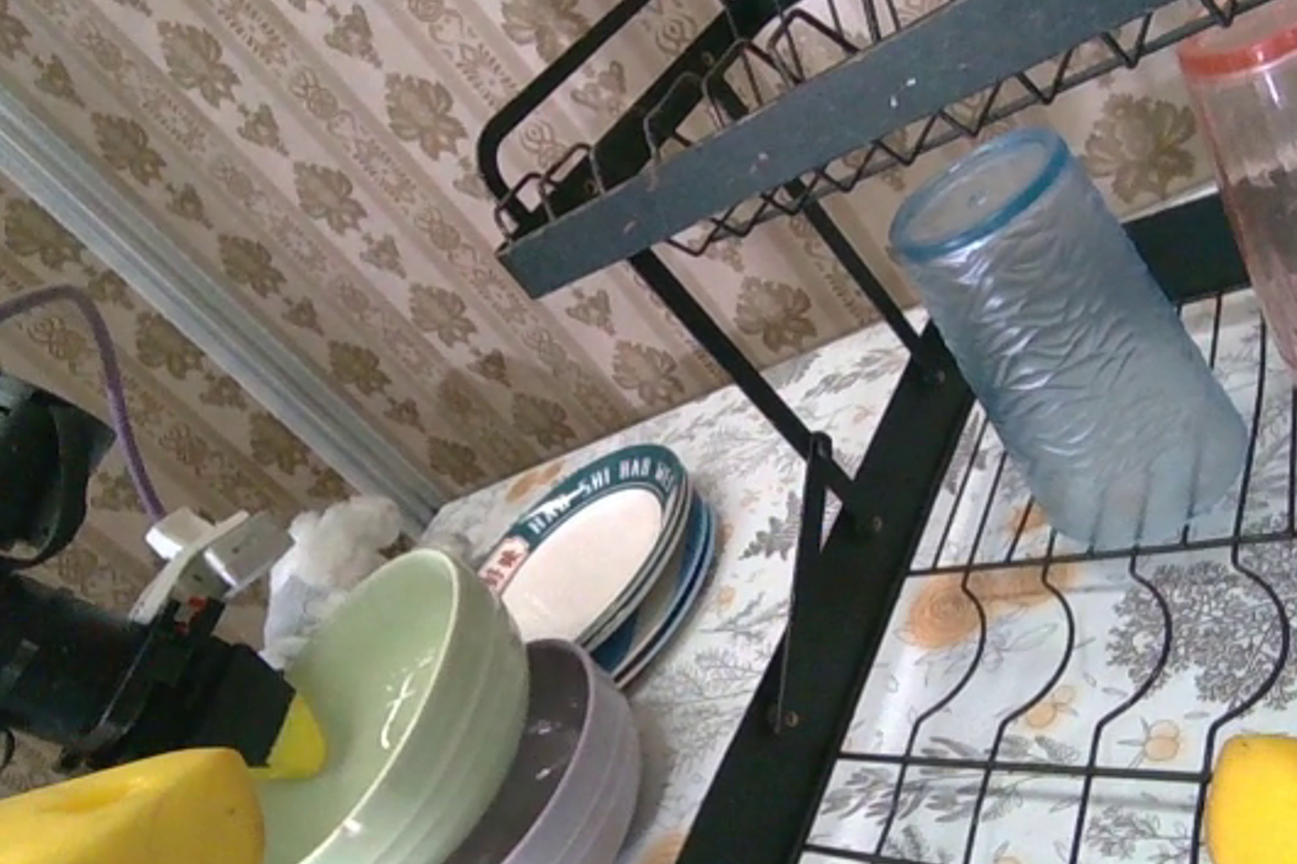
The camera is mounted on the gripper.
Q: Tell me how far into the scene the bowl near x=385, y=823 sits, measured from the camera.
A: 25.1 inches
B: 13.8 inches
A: B
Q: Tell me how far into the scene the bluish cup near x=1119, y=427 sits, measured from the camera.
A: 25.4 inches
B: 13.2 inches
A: B
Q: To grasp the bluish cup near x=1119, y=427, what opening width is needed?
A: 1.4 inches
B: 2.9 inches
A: B
